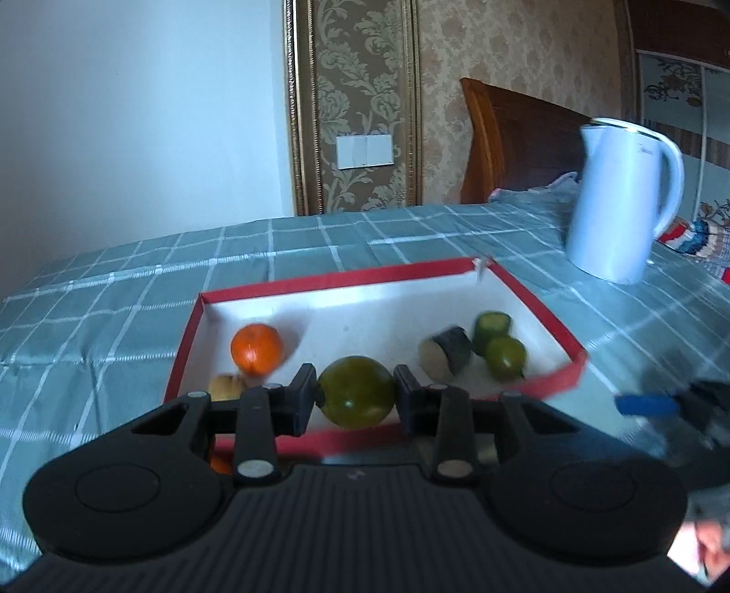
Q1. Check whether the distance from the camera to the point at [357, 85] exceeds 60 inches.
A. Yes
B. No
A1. B. No

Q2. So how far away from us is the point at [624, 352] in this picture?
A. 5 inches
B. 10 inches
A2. B. 10 inches

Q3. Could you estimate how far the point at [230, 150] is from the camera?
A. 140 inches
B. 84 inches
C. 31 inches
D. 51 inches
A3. C. 31 inches

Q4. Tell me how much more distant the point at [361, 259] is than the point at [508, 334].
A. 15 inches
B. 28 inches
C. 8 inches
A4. C. 8 inches

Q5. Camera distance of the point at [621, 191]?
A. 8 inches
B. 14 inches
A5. B. 14 inches

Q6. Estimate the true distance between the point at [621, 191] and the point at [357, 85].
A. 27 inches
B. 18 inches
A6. A. 27 inches

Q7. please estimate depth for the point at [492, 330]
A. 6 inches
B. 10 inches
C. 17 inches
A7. B. 10 inches

